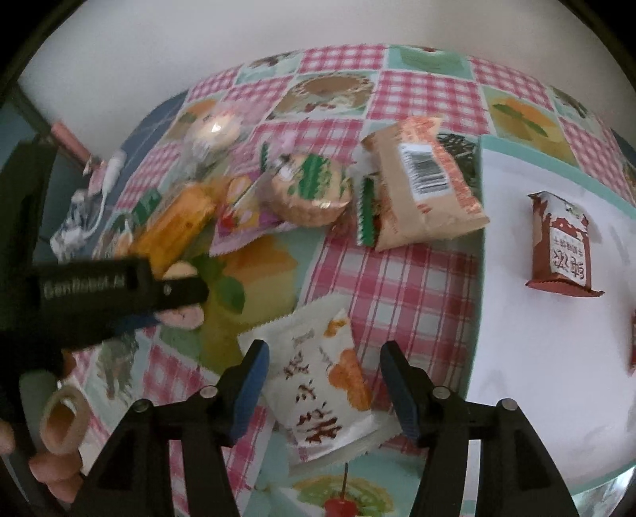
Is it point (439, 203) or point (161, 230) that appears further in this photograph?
point (161, 230)

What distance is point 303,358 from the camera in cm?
13.3

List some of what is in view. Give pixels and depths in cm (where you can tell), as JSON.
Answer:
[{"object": "white tray", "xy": [557, 358]}, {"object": "round cookie pack", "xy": [308, 189], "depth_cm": 12.8}, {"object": "tan biscuit pack", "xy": [425, 183], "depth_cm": 11.2}, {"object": "brown-red packet", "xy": [563, 247]}]

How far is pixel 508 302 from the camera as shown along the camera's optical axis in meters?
0.114

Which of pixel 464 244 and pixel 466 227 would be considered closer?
pixel 466 227

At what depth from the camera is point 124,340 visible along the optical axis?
0.586ft

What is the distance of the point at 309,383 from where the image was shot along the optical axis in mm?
127

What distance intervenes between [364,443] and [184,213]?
187mm

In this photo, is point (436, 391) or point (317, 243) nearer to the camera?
point (436, 391)

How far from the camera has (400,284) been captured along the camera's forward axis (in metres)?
0.137

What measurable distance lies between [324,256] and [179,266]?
0.350 ft

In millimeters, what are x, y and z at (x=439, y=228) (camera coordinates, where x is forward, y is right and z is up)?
(113, 60, 27)

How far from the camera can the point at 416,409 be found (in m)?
0.067

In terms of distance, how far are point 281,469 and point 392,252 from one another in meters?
0.151

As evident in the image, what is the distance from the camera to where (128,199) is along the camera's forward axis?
270mm

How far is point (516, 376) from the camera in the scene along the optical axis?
99 millimetres

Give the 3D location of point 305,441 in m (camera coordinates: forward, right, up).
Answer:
(0.116, -0.009, -0.090)

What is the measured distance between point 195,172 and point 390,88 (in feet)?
0.789
